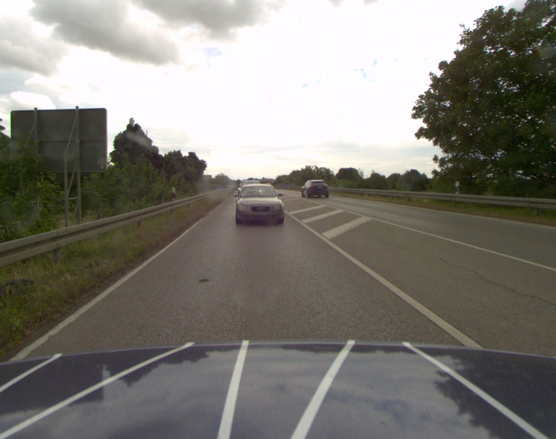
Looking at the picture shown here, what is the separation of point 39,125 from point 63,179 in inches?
72.3

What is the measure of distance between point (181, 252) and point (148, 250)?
2.65ft

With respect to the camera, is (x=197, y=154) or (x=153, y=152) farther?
(x=197, y=154)

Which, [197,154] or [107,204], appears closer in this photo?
[107,204]

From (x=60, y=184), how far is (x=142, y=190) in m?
10.6

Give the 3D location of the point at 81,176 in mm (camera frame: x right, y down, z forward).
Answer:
(-4614, -993, 6872)

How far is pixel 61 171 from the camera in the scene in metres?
6.84

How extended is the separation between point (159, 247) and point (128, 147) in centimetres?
2100

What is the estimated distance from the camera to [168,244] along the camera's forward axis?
8237 millimetres

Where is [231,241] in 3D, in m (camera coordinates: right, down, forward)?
(-1.30, 0.62, 8.69)

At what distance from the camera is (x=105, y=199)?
37.6 feet

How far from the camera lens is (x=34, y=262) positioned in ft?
14.6

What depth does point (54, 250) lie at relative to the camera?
16.3ft

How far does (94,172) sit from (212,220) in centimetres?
669

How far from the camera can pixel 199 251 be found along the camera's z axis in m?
7.46

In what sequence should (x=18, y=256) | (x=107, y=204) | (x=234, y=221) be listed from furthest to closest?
(x=234, y=221) > (x=107, y=204) > (x=18, y=256)

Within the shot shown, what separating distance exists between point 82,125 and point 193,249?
12.9 ft

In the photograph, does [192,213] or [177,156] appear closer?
[192,213]

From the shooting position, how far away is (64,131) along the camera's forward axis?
22.1 ft

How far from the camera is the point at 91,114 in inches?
262

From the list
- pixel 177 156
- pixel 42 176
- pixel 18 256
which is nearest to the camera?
pixel 18 256

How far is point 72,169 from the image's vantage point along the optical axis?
672 cm

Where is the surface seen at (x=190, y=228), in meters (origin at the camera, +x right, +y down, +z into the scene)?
(-3.12, 0.33, 10.95)
